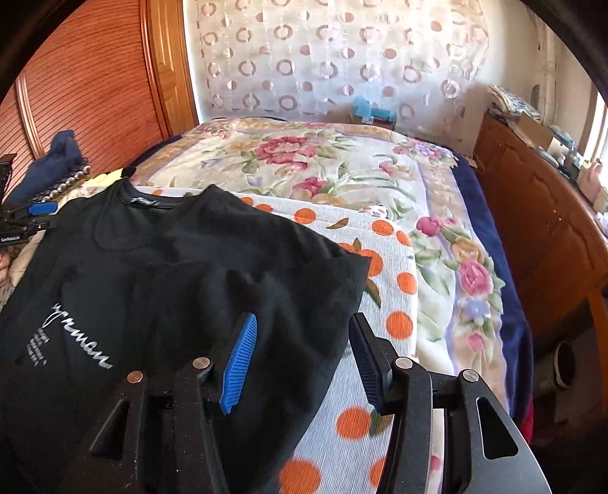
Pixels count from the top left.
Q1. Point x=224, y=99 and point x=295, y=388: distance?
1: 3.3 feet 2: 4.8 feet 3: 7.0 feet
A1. 3

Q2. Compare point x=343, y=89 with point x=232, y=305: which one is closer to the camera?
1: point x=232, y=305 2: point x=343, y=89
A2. 1

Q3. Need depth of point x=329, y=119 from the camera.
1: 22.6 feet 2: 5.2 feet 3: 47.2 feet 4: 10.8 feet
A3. 2

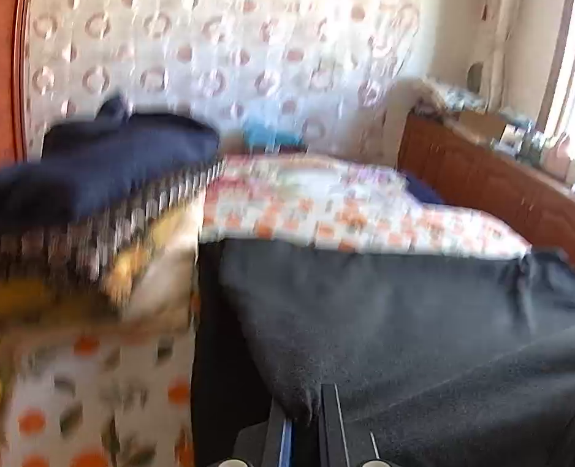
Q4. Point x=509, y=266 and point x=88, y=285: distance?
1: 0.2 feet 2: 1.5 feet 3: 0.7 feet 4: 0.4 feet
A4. 2

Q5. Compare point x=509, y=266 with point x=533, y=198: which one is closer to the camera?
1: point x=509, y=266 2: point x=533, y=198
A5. 1

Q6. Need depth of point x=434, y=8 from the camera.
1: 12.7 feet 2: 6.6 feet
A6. 2

